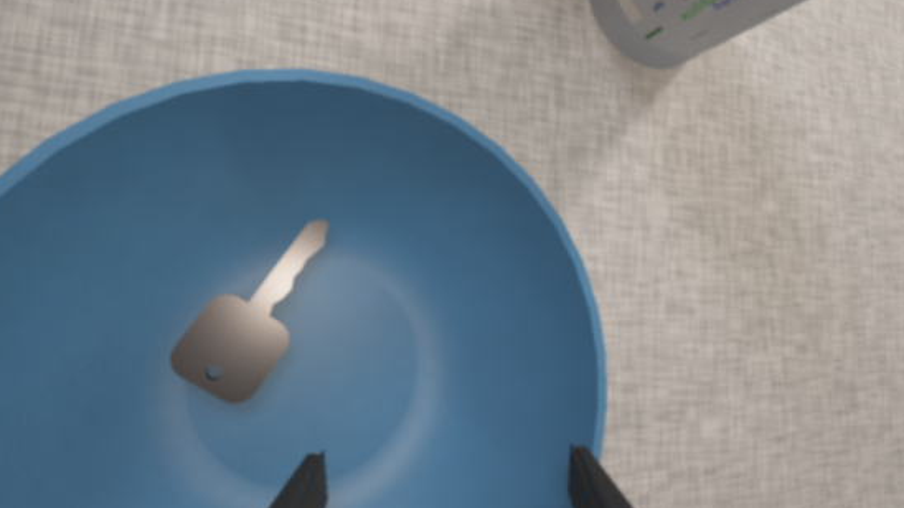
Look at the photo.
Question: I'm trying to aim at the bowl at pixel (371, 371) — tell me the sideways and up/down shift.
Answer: 2.4 centimeters left, 1.3 centimeters up

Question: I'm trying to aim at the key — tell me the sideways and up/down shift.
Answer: 5.7 centimeters left, 3.3 centimeters up

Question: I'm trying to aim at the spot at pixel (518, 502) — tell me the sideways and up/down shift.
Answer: 2.0 centimeters right, 1.7 centimeters down

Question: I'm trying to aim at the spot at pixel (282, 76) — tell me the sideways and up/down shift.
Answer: 3.9 centimeters left, 10.2 centimeters up

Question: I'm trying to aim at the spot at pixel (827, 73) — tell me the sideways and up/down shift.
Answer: 19.6 centimeters right, 11.0 centimeters up

